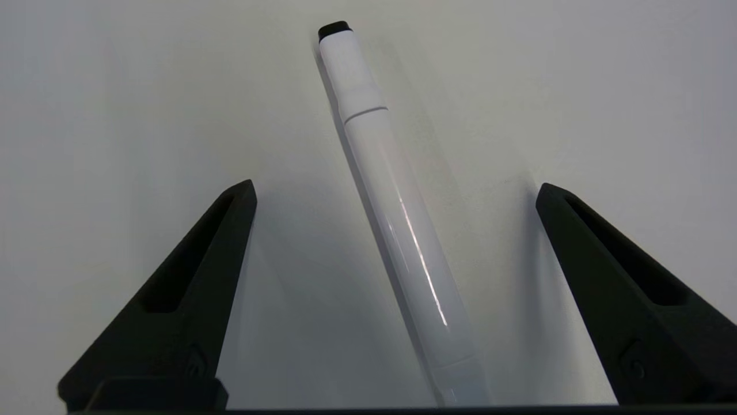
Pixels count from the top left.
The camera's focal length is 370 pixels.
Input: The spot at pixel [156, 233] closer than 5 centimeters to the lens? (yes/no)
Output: no
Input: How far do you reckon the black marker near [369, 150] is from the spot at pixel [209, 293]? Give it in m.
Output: ~0.069 meters
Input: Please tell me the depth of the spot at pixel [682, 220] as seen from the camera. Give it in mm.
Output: ~137 millimeters
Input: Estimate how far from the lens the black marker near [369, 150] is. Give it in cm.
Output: ~12.7 centimeters
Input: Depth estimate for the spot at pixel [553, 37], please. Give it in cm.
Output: ~14.8 centimeters
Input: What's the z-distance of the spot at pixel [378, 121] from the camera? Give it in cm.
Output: ~12.9 centimeters
